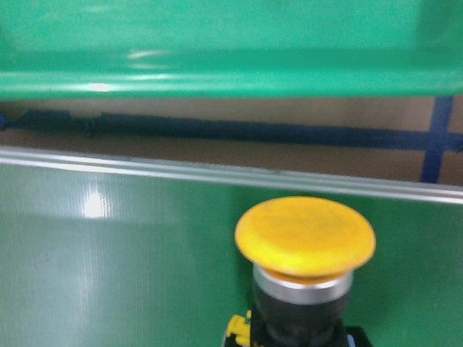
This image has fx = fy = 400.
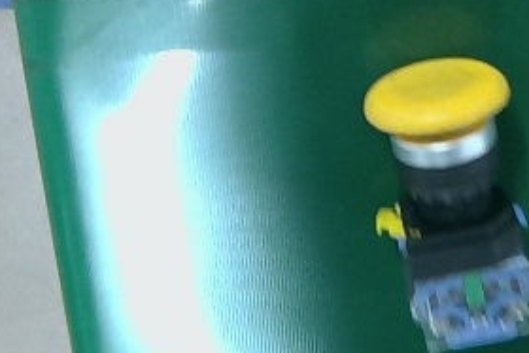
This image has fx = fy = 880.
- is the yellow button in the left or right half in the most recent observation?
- right
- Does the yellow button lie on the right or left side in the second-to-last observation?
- right
